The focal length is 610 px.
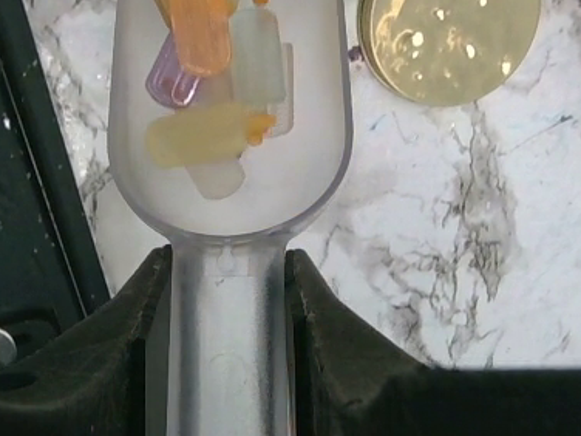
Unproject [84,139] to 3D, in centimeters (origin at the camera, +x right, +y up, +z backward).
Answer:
(-9.5, 3.6, -27.2)

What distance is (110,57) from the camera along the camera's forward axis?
259 mm

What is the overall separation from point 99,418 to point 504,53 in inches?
10.62

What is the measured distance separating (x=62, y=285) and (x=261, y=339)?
20.5cm

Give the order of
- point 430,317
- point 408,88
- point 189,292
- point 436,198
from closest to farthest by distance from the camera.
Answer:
point 189,292 < point 408,88 < point 436,198 < point 430,317

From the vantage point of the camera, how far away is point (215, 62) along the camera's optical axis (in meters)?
0.125

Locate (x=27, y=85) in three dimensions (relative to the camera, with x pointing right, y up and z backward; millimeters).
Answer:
(-115, 58, -256)

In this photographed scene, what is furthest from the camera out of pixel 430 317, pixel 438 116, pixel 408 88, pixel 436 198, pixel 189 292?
pixel 430 317

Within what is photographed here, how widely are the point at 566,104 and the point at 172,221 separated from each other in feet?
0.853

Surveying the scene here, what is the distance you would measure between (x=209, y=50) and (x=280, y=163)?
28 mm

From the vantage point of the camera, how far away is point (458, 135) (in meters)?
0.311

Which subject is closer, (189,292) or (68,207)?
(189,292)

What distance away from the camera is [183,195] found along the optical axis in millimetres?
127

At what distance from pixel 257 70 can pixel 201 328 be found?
0.182 ft

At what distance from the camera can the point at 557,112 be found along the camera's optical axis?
1.040 ft

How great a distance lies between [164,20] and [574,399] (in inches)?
4.56

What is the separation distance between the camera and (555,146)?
326mm

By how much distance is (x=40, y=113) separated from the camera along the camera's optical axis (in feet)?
0.862

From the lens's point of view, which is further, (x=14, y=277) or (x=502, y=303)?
(x=502, y=303)

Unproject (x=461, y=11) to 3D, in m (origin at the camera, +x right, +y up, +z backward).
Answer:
(0.077, 0.093, -0.271)

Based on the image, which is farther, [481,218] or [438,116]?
[481,218]

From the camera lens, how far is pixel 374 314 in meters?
0.349

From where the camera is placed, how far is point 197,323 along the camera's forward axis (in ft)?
0.412
